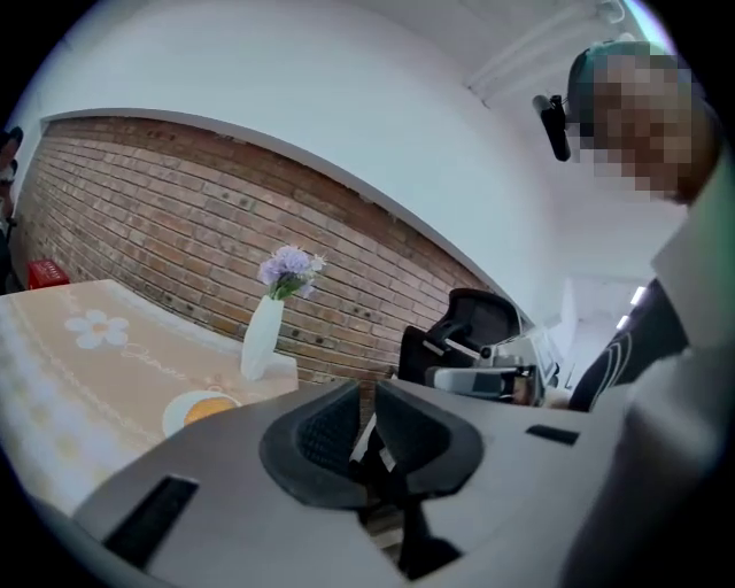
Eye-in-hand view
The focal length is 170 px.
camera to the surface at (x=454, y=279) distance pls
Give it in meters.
about 1.004 meters
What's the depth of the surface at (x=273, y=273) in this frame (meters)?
about 0.332 meters
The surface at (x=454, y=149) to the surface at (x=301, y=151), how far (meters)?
about 0.785 meters
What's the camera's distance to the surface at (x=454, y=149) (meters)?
about 0.719 meters
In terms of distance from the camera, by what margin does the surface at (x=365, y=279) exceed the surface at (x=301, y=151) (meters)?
about 0.296 meters
